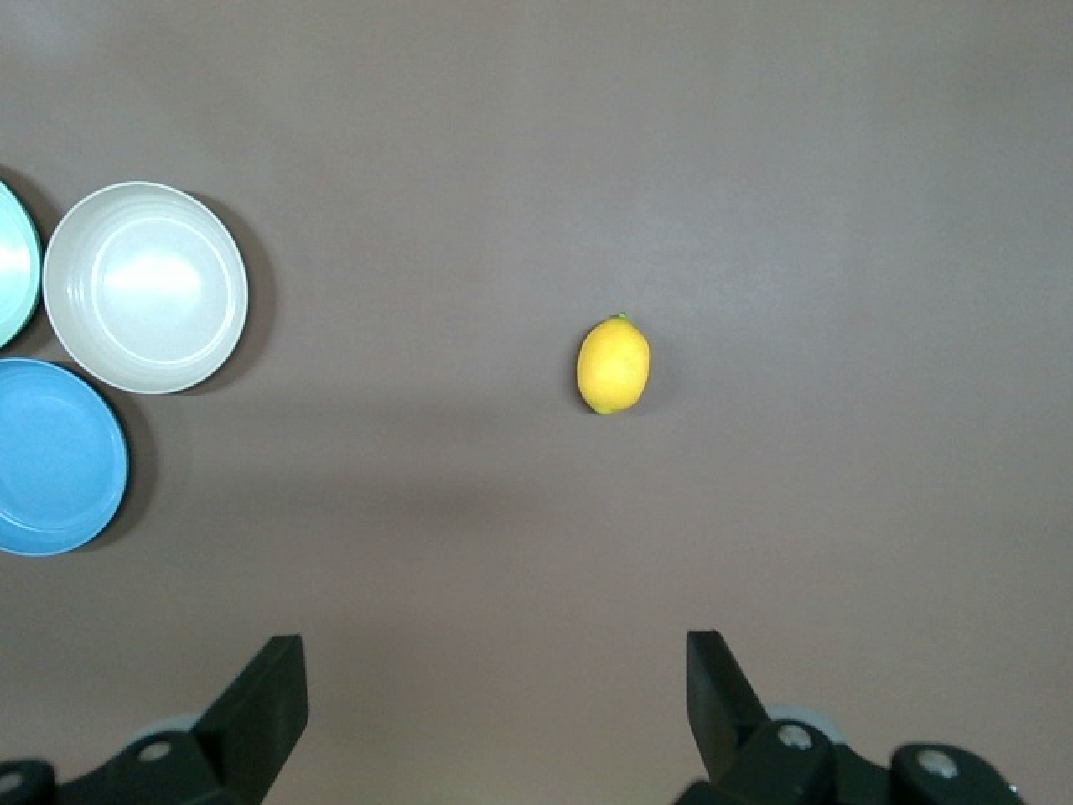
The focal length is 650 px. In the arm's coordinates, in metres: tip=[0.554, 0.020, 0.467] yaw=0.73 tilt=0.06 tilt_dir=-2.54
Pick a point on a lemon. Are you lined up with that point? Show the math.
Lemon: at (612, 366)
Spot straight below the gripper: (555, 413)
Offset right in the image: about 0.053 m
Offset up in the image: about 0.048 m
Image right, in the arm's axes = (cos(yaw), sin(yaw)) = (cos(0.73), sin(0.73)) = (0.745, 0.667)
Image up, in the arm's axes = (-sin(yaw), cos(yaw)) = (-0.667, 0.745)
Move = offset right * image right + offset up * image up = 0.053 * (0.745, 0.667) + 0.048 * (-0.667, 0.745) = (0.007, 0.071) m
New position = tip + move = (0.554, 0.020) + (0.007, 0.071) = (0.561, 0.091) m
Length of the move = sqrt(0.007^2 + 0.071^2) = 0.071 m
Lined up (within 0.02 m)? 0.071 >= 0.02, so no
